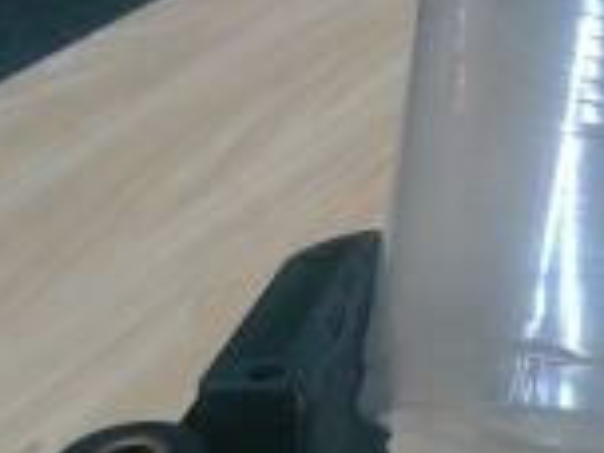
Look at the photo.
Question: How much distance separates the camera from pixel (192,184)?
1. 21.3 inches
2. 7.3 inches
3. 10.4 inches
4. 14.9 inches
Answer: 4. 14.9 inches

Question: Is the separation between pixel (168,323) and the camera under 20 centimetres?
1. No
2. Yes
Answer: 1. No

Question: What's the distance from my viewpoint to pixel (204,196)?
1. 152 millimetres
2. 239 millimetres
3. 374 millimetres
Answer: 3. 374 millimetres

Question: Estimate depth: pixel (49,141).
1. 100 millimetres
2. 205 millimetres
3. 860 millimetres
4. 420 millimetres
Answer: 4. 420 millimetres

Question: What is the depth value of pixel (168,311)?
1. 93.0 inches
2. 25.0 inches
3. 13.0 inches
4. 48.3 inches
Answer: 3. 13.0 inches

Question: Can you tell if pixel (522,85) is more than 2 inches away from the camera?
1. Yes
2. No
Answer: 1. Yes

